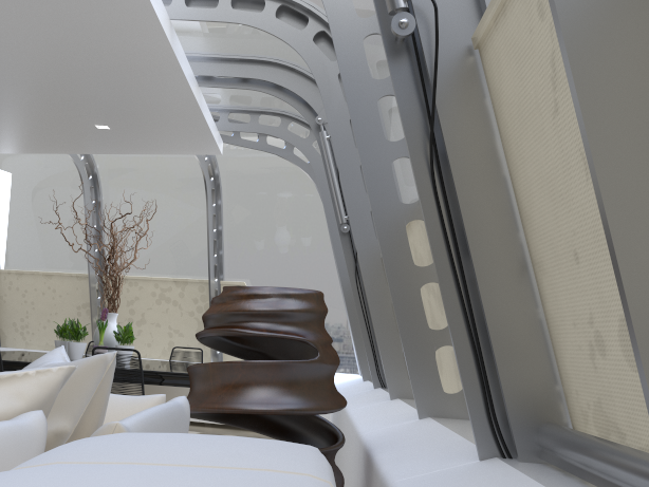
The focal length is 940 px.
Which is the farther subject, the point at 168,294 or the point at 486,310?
the point at 168,294

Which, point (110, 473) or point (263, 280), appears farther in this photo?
point (263, 280)

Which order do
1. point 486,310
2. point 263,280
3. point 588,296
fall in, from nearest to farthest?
point 588,296 < point 486,310 < point 263,280

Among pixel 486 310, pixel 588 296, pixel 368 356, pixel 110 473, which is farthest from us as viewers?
pixel 368 356

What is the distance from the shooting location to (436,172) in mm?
2802

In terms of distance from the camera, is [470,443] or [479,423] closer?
[479,423]

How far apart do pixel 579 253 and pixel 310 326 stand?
4.89ft

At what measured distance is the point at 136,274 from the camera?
37.3 feet

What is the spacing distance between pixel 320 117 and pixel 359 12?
6.98 feet

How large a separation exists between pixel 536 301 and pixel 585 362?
356 mm

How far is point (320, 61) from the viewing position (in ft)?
19.7

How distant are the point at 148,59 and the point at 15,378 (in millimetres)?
5030

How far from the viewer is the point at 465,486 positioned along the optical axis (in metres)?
2.38

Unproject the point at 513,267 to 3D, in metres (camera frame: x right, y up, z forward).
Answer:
(0.53, -0.07, 2.69)

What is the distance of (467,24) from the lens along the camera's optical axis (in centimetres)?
276

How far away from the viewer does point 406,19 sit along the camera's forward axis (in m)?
2.72

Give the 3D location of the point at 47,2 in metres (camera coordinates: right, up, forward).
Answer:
(-1.61, 1.40, 5.45)

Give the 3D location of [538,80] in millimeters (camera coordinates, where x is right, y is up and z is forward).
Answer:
(492, 374, 2228)

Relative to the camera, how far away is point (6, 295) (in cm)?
1177

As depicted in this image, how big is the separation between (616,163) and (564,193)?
99cm

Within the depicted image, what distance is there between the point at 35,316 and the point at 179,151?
3617 millimetres

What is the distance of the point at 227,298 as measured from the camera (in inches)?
139

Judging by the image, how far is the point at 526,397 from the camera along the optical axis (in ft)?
8.69
